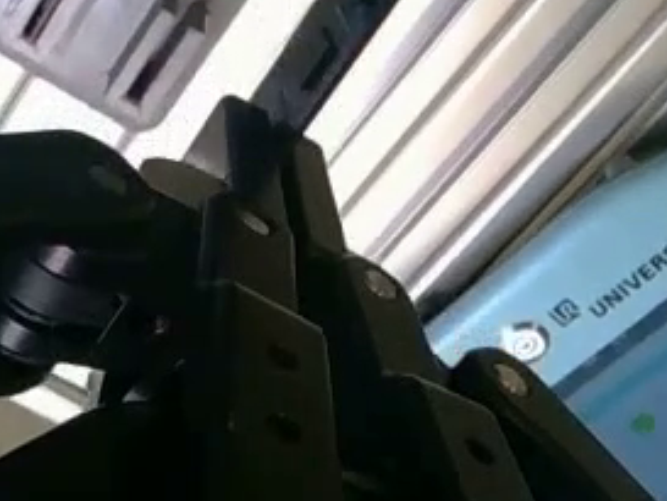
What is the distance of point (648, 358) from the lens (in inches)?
14.18

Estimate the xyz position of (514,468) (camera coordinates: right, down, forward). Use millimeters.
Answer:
(17, 20, 94)

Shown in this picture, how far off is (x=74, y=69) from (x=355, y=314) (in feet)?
0.712

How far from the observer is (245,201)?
0.122 meters

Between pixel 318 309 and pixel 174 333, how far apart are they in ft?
0.068

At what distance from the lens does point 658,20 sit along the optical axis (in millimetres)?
325

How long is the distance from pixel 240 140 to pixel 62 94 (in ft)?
0.623

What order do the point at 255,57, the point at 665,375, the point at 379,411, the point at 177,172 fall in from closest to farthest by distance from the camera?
the point at 379,411, the point at 177,172, the point at 255,57, the point at 665,375

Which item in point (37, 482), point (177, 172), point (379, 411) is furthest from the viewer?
point (177, 172)

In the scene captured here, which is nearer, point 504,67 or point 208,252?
point 208,252

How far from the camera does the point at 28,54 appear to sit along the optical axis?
300 millimetres

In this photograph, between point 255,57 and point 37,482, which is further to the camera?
point 255,57

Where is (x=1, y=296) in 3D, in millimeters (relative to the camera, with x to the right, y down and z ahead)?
(-36, 5, 102)

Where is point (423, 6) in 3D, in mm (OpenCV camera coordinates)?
(29, -79, 313)

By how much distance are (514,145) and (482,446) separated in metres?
0.259

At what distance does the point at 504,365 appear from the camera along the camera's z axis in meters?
0.120

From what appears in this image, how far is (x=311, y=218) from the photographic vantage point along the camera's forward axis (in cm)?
13.2

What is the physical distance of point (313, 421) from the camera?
8.6 cm

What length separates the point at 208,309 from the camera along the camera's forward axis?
96 mm

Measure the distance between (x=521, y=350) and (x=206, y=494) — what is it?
28.7 cm

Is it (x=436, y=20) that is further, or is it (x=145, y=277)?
(x=436, y=20)

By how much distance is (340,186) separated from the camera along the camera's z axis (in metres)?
0.344

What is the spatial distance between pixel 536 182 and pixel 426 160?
41 millimetres
